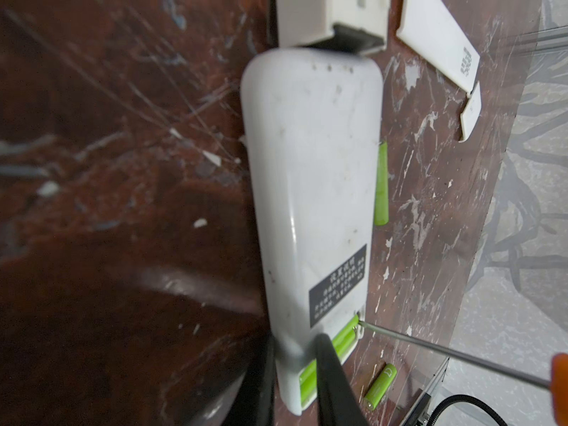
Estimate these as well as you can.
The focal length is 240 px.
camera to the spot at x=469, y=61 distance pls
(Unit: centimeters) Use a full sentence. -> The range from the camera to the spot at x=469, y=61 is 18.5 centimeters.
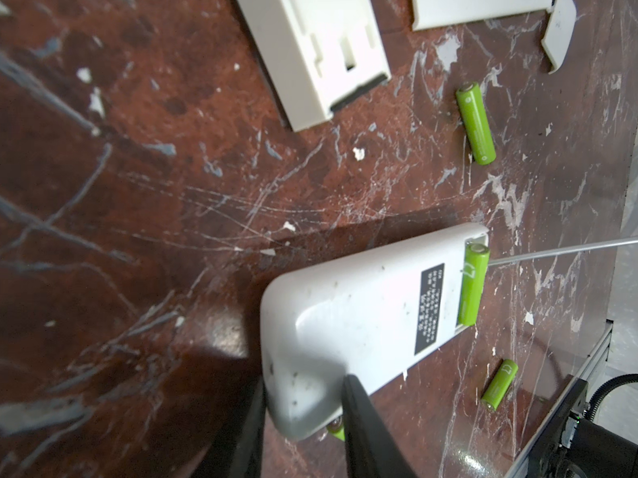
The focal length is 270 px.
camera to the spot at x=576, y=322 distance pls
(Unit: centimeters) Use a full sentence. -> The range from the camera to the spot at x=576, y=322 is 38.6 centimeters.
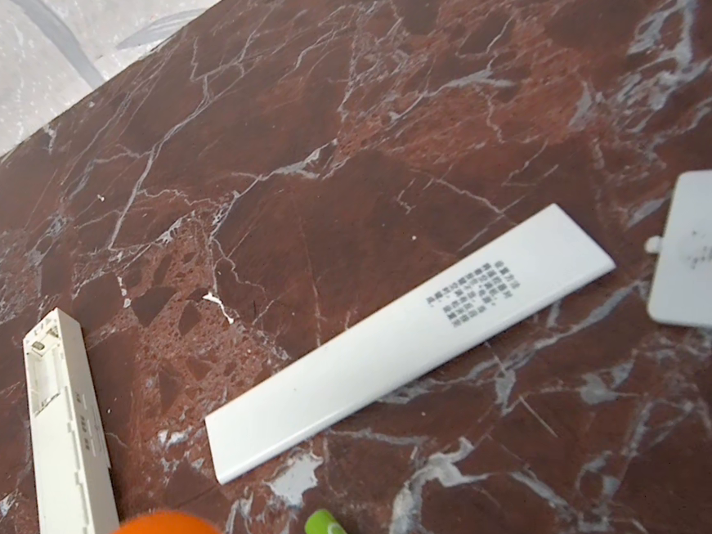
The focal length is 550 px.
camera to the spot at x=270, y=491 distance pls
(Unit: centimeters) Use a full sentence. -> The range from the camera to the spot at x=270, y=491 is 20.8 centimeters.
